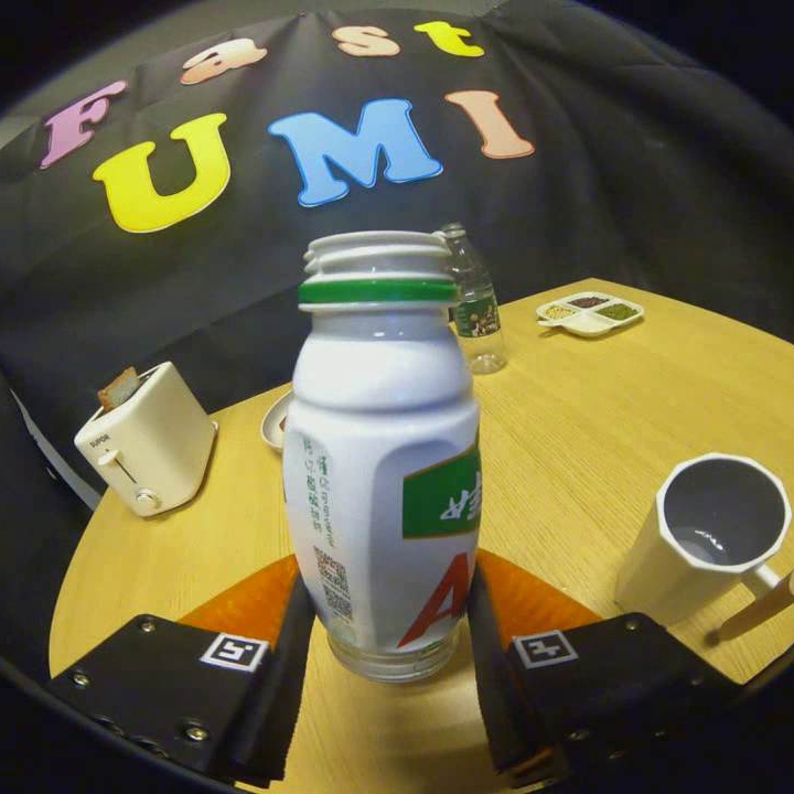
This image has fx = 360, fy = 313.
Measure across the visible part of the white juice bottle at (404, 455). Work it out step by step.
Physical size ≈ 4.9 cm
Opposite edges: (283, 460), (479, 453)
Size in pixels = √((479 - 283)² + (460 - 453)²) = 196 px
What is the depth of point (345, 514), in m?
0.078
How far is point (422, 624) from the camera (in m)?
0.094
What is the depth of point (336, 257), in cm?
7.5
